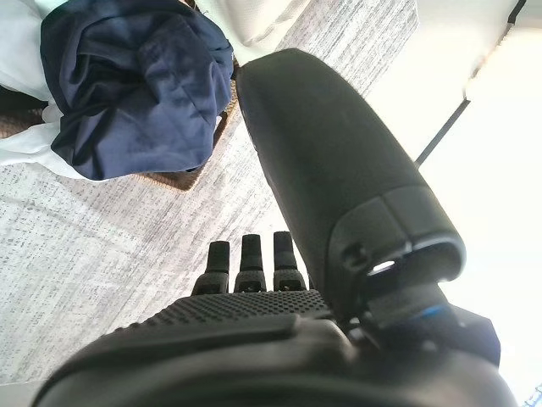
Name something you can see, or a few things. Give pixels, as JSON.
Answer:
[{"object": "blue garment", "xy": [139, 89]}]

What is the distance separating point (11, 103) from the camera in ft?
1.44
